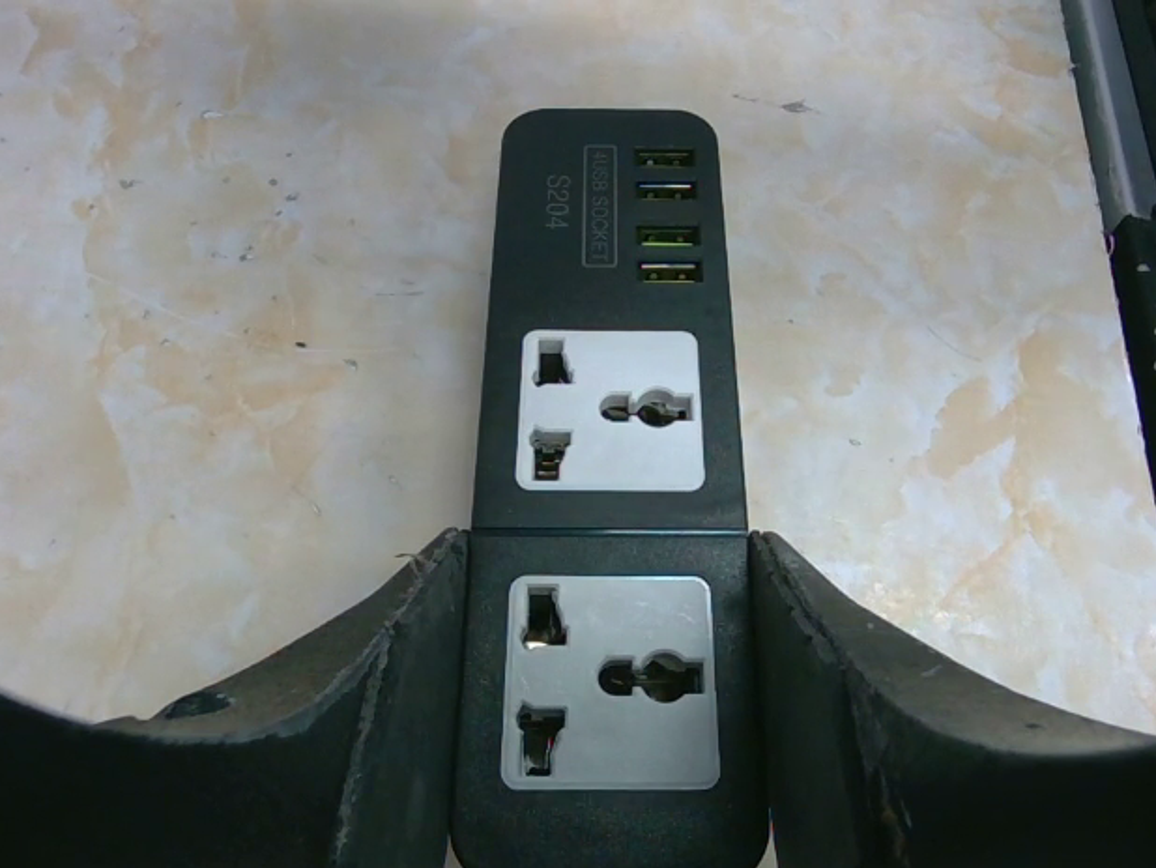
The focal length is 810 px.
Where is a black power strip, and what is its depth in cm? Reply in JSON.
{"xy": [601, 509], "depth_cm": 14.2}
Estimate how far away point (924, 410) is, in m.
0.19
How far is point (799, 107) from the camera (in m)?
0.23
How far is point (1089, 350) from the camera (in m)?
0.20
